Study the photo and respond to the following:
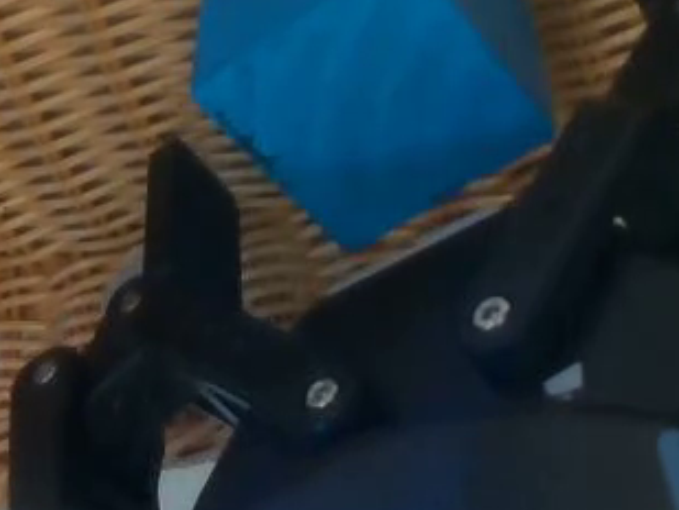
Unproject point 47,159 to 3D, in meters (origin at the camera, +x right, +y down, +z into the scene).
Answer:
(-0.070, -0.023, 0.315)

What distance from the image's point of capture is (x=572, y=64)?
304mm

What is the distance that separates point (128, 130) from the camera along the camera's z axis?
1.022ft

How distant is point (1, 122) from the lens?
30.8 centimetres

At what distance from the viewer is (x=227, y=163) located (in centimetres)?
31.6

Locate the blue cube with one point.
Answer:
(376, 73)

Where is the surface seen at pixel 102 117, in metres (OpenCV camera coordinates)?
(-0.055, -0.032, 0.309)

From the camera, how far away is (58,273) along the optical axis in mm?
335

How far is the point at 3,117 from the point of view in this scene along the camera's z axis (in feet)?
1.007

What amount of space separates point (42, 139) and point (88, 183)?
1.7cm

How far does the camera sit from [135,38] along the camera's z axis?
29.8 centimetres

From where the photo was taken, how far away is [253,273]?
32.3cm

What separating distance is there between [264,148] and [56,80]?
8.3cm
